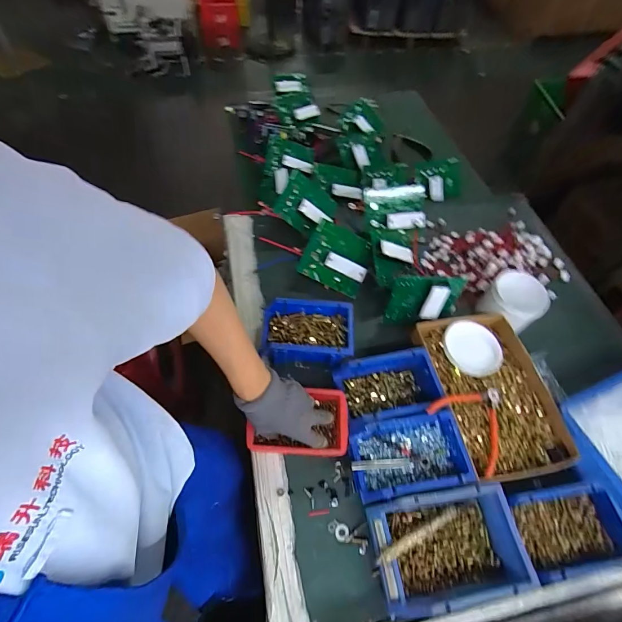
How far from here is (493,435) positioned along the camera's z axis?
55.1cm

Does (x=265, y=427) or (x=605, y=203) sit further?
(x=605, y=203)

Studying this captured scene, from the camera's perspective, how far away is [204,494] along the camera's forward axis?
0.44 metres

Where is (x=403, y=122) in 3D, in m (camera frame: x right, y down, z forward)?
(0.332, -0.680, 1.293)

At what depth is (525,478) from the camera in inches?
20.05

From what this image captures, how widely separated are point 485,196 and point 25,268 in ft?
3.22

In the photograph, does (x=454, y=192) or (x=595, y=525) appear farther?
(x=454, y=192)

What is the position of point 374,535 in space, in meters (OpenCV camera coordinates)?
(0.086, 0.301, 0.474)

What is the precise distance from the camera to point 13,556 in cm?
16.3

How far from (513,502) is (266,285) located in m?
0.54

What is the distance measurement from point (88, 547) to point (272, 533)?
36.6cm

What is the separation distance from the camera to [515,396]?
601 millimetres

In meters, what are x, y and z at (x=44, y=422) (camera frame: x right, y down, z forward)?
(-0.126, 0.053, 0.168)

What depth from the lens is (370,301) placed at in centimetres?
71.2

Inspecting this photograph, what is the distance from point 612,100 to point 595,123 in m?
0.12

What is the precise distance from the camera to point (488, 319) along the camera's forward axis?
2.158ft

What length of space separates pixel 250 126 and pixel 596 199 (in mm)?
1876

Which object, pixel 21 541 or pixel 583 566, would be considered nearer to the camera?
pixel 21 541

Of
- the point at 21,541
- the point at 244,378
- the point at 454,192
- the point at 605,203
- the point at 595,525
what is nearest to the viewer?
the point at 21,541

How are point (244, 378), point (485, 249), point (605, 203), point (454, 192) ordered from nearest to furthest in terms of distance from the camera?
point (244, 378), point (485, 249), point (454, 192), point (605, 203)

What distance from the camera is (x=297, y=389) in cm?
50.8

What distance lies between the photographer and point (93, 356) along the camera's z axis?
18.7 centimetres

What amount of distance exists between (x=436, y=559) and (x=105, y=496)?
1.526 feet
